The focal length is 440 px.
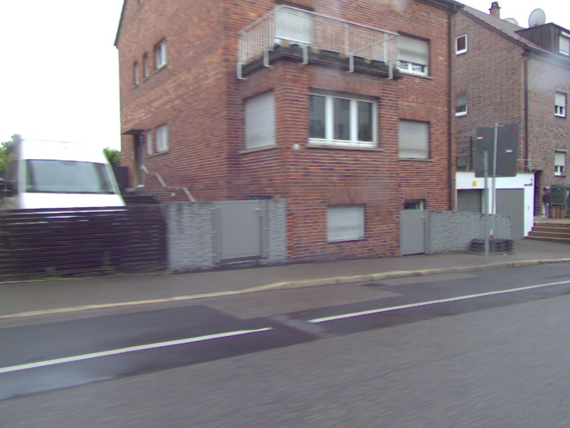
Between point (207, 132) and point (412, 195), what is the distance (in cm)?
794

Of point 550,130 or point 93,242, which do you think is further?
point 550,130

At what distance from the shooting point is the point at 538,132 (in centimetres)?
2260

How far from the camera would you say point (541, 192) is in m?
22.6

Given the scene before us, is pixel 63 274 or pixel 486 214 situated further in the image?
pixel 486 214

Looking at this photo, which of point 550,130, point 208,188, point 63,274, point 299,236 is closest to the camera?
point 63,274

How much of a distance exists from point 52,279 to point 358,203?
7.65m

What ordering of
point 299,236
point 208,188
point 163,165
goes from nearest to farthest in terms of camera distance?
point 299,236 < point 208,188 < point 163,165

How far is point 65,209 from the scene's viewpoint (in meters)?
7.58

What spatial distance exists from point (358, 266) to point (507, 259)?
5.33 metres

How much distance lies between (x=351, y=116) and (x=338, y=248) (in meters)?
3.32

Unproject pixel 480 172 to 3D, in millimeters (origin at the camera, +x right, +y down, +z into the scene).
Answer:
(6356, -1327, 15206)

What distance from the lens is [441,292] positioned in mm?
8042

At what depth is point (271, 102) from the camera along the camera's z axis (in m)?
10.8

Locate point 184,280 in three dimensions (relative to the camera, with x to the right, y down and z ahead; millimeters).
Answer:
(-1976, 1247, 8483)

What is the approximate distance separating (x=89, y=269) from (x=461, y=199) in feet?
50.5

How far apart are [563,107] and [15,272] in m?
26.3

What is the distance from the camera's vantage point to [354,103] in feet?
38.8

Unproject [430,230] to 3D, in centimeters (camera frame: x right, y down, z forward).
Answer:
(427, 46, 1362)

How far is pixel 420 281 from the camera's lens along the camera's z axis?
916cm

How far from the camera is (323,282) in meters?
8.70

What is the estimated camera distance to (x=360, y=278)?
368 inches
